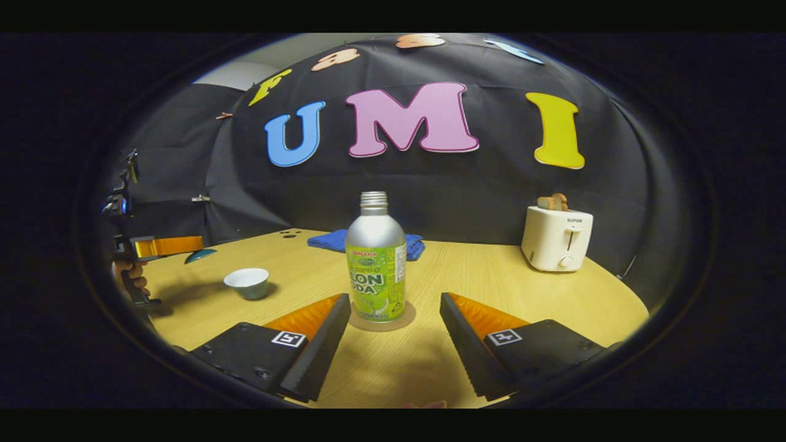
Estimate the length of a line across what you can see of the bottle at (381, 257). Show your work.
True size: about 5.9 cm
Edge pixels: (347, 257), (405, 257)
Size in pixels = 405 - 347 = 58 px
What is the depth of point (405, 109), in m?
0.40
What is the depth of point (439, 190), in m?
0.49
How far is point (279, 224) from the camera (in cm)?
75.4
